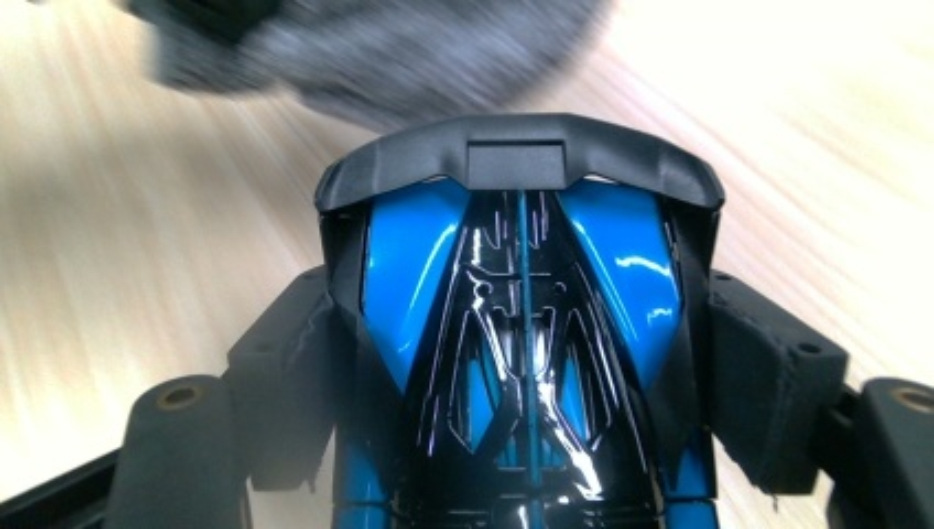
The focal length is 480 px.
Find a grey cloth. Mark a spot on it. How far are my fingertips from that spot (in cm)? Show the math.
Where the fingertips would meet: pixel (504, 291), depth ≈ 11.2 cm
Grey cloth: pixel (393, 65), depth ≈ 14.6 cm
Forward = object depth - fingertip depth = 14.6 - 11.2 = 3.4 cm
Right of the fingertips ≈ -3.1 cm
Down from the fingertips ≈ -6.7 cm
Straight-line distance = √(forward² + right² + down²) = √(3.4² + (-3.1)² + (-6.7)²) = 8.1 cm
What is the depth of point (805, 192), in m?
0.20
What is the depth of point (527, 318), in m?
0.08
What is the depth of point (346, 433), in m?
0.08
